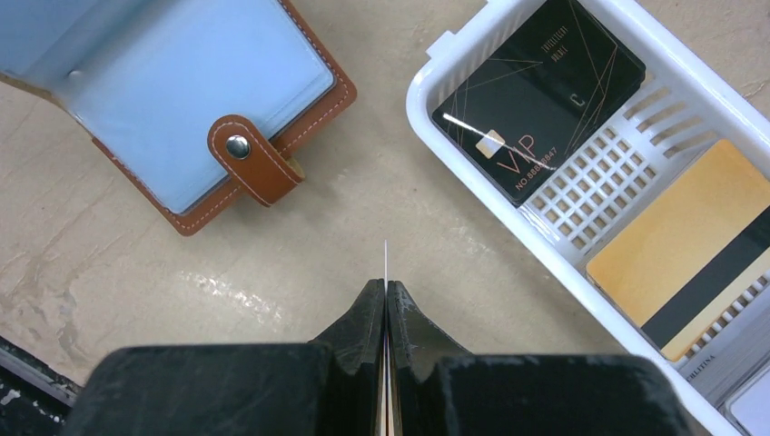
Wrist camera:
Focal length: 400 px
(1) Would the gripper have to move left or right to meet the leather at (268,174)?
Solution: Left.
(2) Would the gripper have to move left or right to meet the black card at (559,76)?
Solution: Right.
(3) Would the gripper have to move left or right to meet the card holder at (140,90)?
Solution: Left.
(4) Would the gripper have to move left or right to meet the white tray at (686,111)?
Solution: Right.
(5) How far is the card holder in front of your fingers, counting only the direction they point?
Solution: 6.3 cm.
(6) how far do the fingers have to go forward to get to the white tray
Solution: That'd be 7.6 cm.
